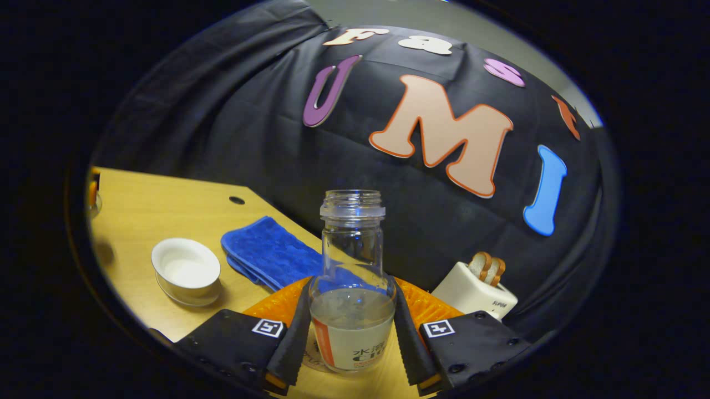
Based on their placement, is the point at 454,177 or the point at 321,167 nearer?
the point at 454,177

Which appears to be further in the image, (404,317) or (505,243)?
(505,243)

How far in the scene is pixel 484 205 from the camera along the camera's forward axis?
1.185 ft

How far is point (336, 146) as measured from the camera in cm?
49.7

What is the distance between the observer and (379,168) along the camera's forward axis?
45.2 centimetres

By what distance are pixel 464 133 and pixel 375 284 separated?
0.472m

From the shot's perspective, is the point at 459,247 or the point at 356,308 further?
the point at 459,247

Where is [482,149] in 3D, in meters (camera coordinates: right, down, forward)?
(0.332, -0.161, 0.356)

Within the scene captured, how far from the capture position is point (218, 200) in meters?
0.439

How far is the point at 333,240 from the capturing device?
9.2 cm

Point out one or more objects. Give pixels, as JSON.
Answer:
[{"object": "clear glass water bottle", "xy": [351, 288]}]

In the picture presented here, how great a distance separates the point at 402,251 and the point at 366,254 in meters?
0.389

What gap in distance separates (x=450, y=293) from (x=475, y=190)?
0.924ft

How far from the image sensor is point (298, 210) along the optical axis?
570 mm

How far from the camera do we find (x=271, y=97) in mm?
560

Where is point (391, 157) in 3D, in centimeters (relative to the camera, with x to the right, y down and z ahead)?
(9.1, -13.7, 43.9)

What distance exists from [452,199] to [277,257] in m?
0.421

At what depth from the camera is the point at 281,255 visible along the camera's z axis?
31.2 centimetres
